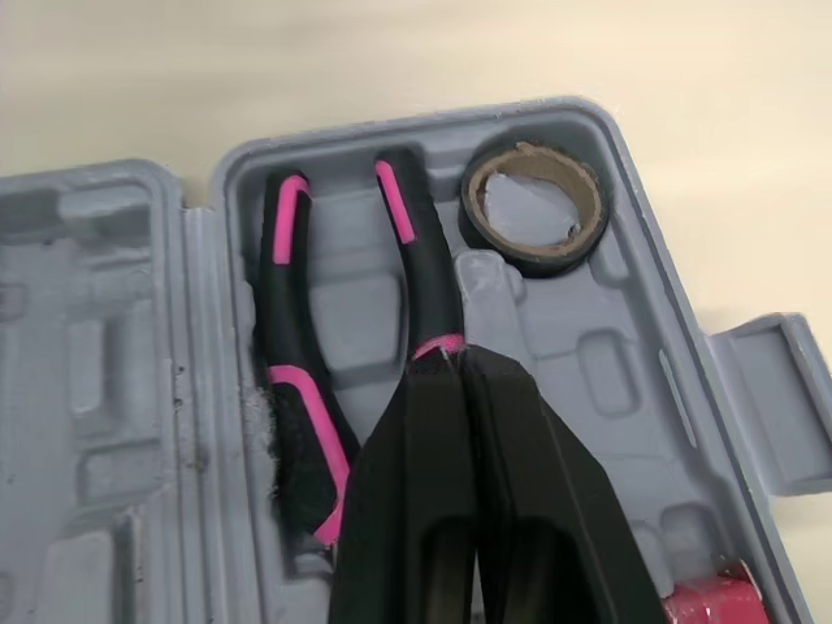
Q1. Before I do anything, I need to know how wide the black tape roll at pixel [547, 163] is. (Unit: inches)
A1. 1.7 in

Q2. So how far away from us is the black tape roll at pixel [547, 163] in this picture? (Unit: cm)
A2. 15.6 cm

